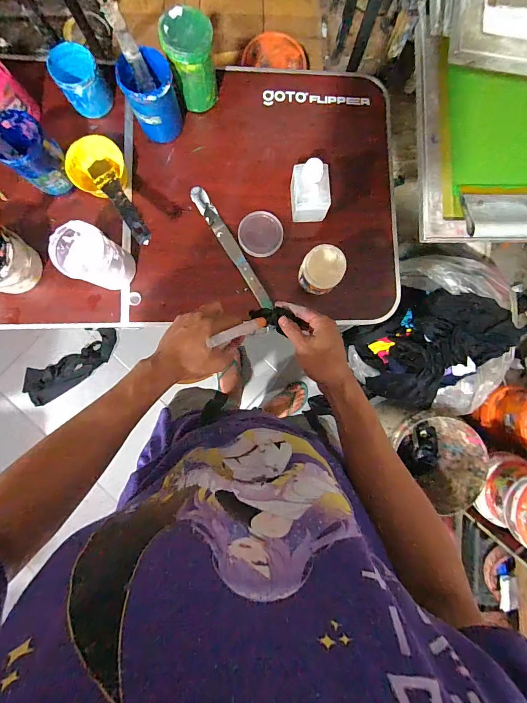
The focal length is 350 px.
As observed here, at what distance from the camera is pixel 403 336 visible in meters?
1.167

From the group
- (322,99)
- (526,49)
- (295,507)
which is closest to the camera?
(295,507)

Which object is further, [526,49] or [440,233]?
[440,233]

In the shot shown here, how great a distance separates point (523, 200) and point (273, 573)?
2.595 feet

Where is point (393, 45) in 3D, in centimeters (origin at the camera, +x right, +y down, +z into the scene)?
(28.9, -68.0, 70.5)

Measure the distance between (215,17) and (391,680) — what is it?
1774mm

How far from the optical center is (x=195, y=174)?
0.753 meters

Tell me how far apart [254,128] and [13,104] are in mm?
477

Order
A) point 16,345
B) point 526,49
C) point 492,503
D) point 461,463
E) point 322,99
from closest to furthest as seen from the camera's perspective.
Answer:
point 526,49
point 322,99
point 492,503
point 461,463
point 16,345

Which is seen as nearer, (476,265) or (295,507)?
(295,507)

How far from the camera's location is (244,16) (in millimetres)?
1200

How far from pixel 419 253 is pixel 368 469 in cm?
113.3

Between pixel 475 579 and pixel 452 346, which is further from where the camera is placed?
pixel 475 579

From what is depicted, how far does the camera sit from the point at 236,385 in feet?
4.640

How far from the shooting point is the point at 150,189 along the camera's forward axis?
0.731 m

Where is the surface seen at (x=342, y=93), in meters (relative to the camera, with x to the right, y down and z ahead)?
(0.185, -0.602, 0.753)

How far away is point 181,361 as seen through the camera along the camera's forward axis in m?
0.464

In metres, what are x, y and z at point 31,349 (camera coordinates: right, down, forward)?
(-0.937, -0.017, 1.445)

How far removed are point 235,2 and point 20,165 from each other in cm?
115.4

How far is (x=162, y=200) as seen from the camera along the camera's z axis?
0.738 m

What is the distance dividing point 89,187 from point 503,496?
1.372m

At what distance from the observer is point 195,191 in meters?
0.745

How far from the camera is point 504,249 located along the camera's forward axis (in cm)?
143.1
